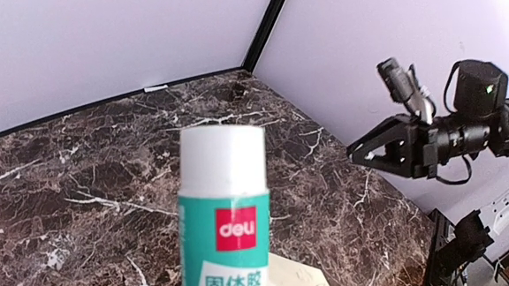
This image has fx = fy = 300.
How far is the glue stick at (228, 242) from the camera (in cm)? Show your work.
Physical span ≈ 2.1 cm
Endpoints: (180, 242), (268, 242)
Span in the image = 268 − 180 = 88 px
Depth = focal length × physical span / span in the image = 300 × 2.1 / 88 = 7.2 cm
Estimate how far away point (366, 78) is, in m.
0.734
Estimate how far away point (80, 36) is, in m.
0.463
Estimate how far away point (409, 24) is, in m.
0.606
